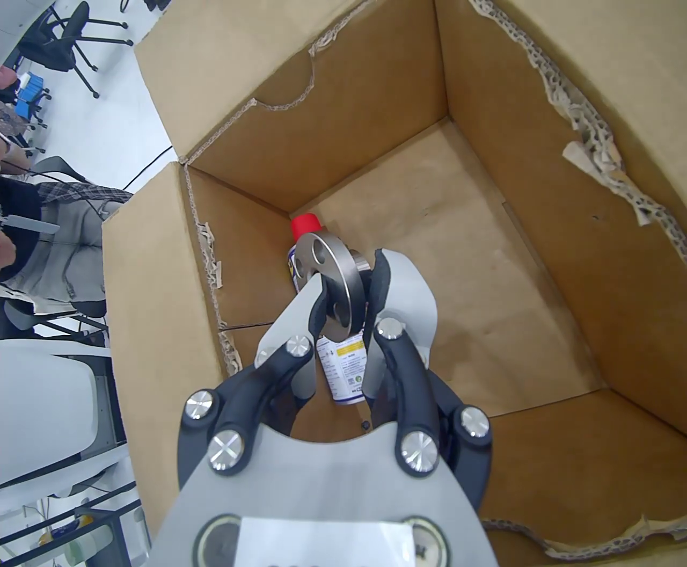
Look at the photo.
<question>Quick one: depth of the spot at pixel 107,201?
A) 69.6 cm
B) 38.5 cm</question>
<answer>A</answer>
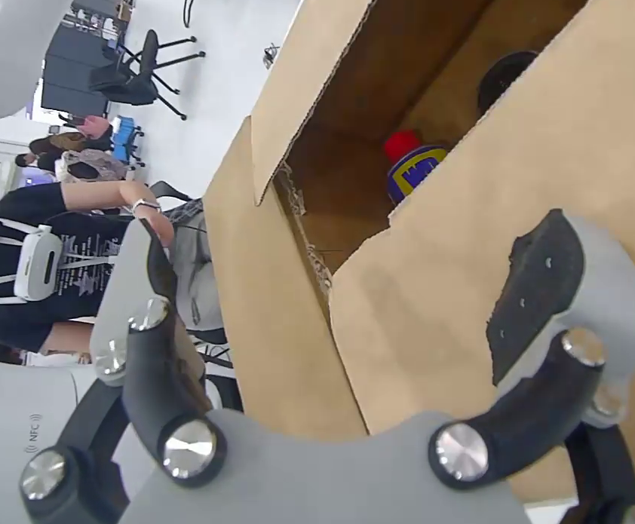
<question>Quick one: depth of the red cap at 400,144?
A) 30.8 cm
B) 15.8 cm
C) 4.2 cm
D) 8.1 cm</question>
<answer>A</answer>
